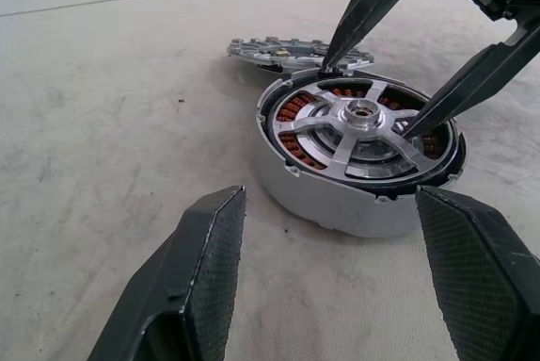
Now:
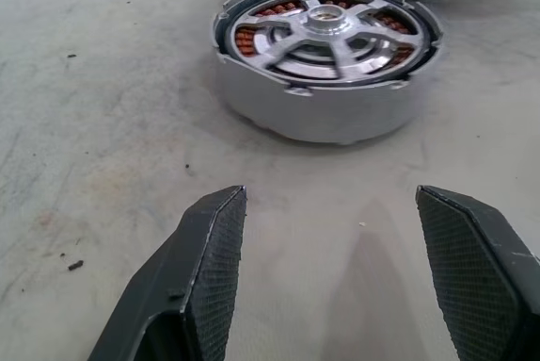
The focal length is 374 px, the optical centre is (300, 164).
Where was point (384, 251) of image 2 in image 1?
hidden
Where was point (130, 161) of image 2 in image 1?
hidden
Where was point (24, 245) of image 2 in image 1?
hidden
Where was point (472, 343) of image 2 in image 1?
on the gripper
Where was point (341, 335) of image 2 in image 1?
out of view
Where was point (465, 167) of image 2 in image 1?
out of view
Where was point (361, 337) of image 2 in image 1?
out of view
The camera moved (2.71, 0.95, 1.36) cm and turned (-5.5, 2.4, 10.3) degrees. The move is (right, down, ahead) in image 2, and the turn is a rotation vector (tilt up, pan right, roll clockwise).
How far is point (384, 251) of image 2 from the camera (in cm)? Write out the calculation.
In image 1: hidden, so can't triangulate
Depth ≈ 8.4 cm
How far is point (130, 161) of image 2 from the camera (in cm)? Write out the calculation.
In image 1: hidden, so can't triangulate
Depth ≈ 11.8 cm
